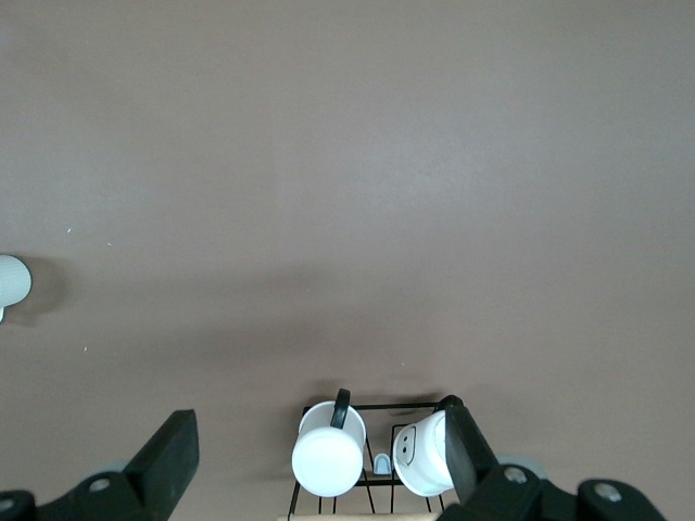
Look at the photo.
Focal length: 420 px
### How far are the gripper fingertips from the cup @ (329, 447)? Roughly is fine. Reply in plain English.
From the end effector fingertips to the cup @ (329, 447) it is 38 centimeters.

